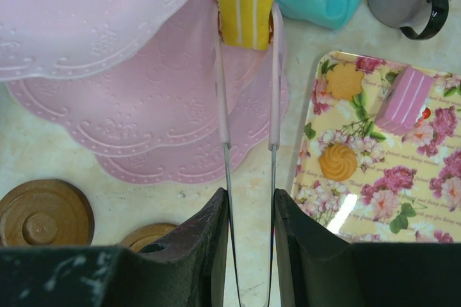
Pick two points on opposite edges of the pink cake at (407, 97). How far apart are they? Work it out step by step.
Actual span ~ 7.0 cm
Edges: (391, 132), (420, 72)
Span in pixels = sqrt((420 - 391)**2 + (132 - 72)**2) = 67 px
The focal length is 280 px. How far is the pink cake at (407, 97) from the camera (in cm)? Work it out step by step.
Distance from the camera = focal length * actual span / span in pixels = 280 * 7.0 / 67 = 29.3 cm
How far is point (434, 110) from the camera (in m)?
0.316
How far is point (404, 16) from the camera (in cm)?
30.0
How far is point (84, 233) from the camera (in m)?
0.304
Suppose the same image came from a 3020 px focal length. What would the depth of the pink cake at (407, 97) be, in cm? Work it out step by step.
Distance from the camera = focal length * actual span / span in pixels = 3020 * 7.0 / 67 = 315.5 cm
